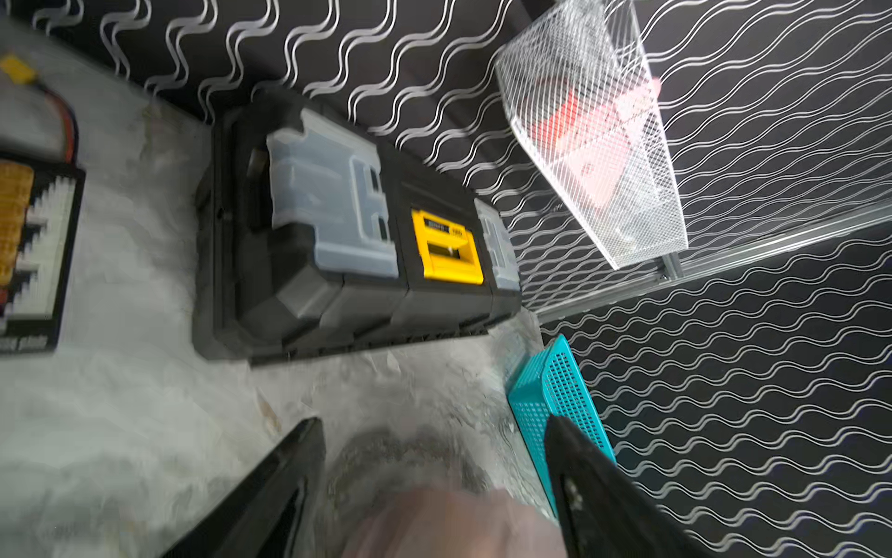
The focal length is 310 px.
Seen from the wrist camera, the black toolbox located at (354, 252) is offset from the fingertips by 6.6 centimeters to the left.
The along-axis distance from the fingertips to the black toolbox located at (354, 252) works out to 15.9 centimeters.
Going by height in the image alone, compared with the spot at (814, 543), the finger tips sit higher.
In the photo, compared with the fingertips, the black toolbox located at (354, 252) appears higher.
